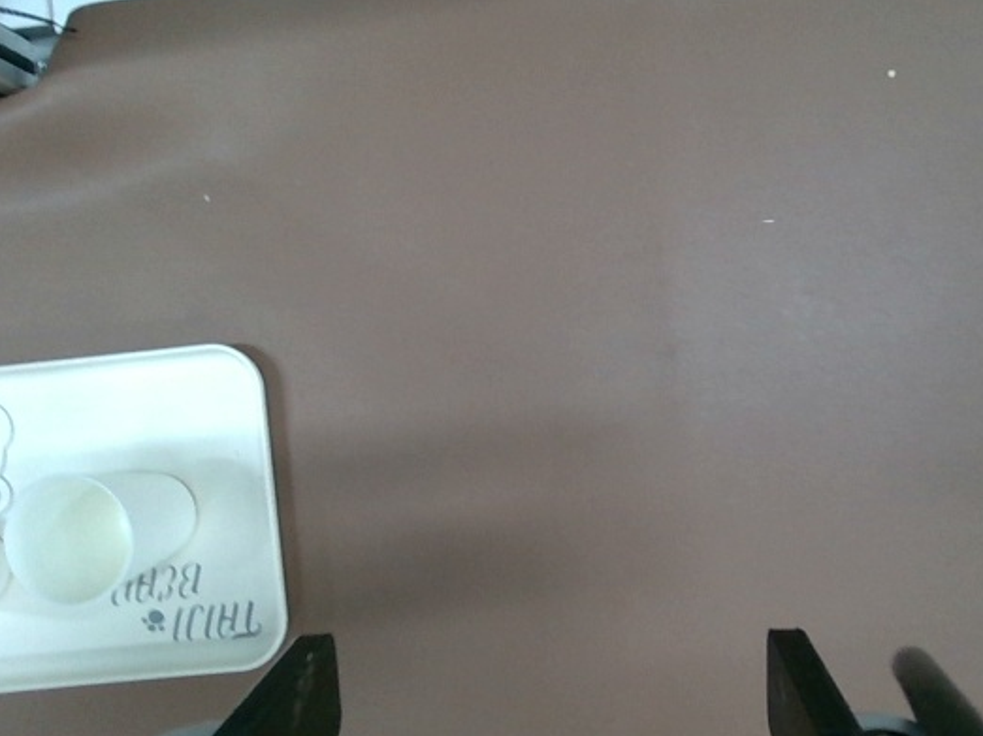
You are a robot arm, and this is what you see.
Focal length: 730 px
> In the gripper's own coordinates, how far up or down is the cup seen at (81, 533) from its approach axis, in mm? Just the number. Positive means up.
-68
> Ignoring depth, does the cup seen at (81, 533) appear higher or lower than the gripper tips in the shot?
higher
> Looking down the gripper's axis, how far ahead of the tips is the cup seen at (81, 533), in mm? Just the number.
276
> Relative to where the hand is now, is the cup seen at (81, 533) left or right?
left
